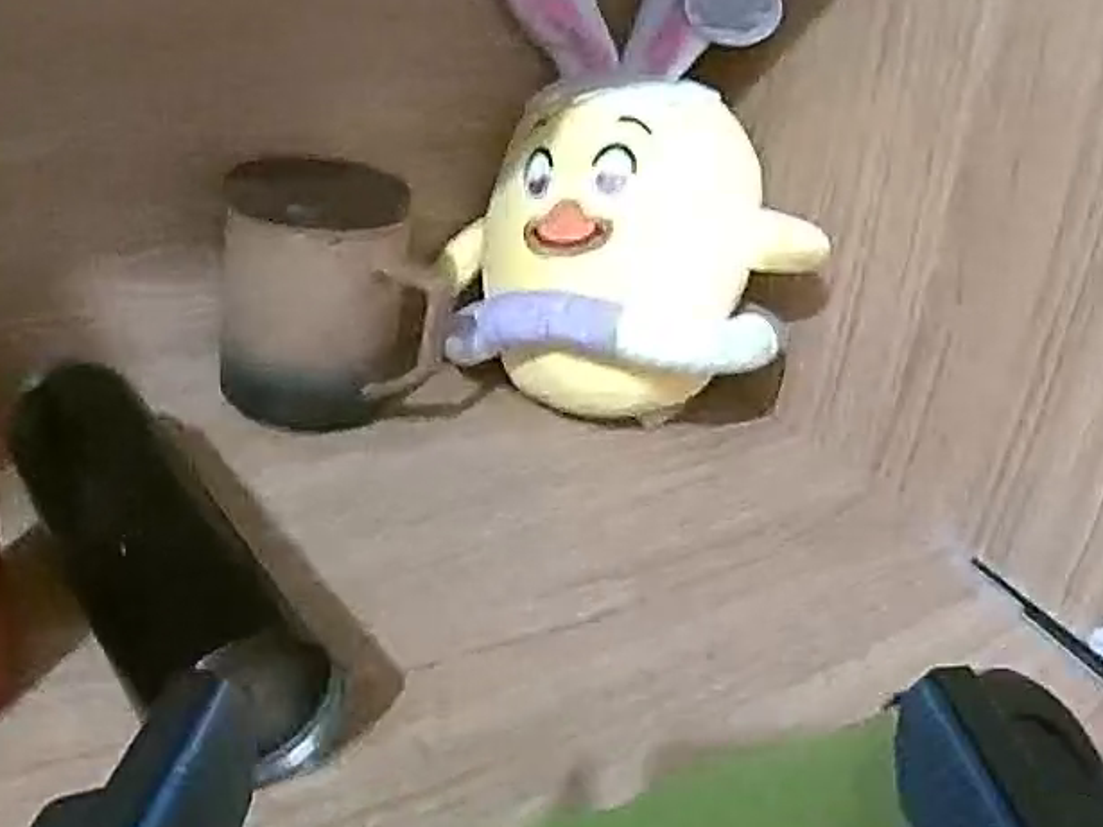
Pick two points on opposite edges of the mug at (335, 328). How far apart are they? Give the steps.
Real span ≈ 13.0 cm
Opposite edges: (334, 430), (339, 161)
Span in pixels = sqrt((339 - 334)^2 + (430 - 161)^2) = 269 px
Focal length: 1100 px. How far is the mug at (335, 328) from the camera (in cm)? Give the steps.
Depth = focal length * real span / span in pixels = 1100 * 13.0 / 269 = 53.2 cm
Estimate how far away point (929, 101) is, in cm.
50.5
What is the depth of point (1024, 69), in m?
0.459
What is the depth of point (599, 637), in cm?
42.4
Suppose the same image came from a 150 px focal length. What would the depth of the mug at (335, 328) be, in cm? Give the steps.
Depth = focal length * real span / span in pixels = 150 * 13.0 / 269 = 7.2 cm
